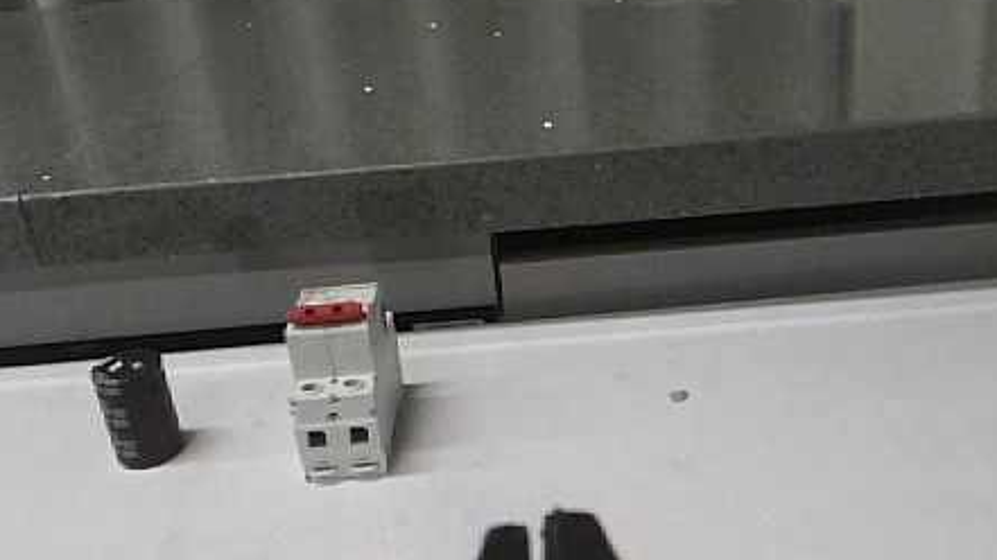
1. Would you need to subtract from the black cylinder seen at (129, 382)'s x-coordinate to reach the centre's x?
no
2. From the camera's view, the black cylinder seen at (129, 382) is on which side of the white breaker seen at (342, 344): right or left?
left
